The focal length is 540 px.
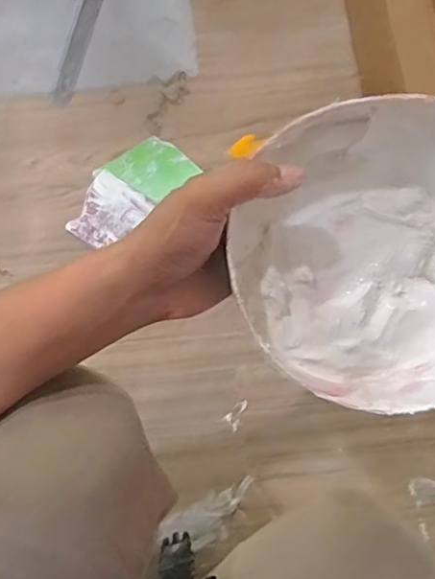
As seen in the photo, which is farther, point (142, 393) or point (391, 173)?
point (142, 393)

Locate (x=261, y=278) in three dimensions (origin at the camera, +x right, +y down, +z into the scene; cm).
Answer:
(2.9, -0.7, 38.0)

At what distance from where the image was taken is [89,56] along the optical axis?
0.832 meters

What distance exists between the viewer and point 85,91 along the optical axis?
82.1 centimetres

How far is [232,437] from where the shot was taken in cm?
71.4

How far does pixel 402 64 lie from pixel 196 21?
328 millimetres

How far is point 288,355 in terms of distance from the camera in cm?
39.0

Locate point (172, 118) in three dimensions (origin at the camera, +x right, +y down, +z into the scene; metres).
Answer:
(-0.071, -0.256, 0.822)

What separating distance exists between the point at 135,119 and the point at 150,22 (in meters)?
0.162

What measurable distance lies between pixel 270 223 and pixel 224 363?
1.301 feet

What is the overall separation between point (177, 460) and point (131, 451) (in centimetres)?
35.5

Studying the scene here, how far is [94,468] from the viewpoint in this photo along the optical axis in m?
0.332

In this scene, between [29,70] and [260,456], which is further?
[29,70]

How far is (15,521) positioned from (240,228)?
9.24 inches

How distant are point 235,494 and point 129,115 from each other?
1.840 feet

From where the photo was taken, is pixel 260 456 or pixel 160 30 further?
pixel 160 30

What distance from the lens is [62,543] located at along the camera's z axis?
1.066 feet

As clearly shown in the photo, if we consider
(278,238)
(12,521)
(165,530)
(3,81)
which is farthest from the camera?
(3,81)

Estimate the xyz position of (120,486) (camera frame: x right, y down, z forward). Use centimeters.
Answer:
(-6.4, 13.0, 34.7)

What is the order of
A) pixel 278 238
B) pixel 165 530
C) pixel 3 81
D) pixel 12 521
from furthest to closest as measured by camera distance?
pixel 3 81, pixel 165 530, pixel 278 238, pixel 12 521

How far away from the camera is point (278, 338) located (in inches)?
15.31

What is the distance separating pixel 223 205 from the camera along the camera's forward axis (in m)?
0.313

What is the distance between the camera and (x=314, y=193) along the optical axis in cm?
37.6
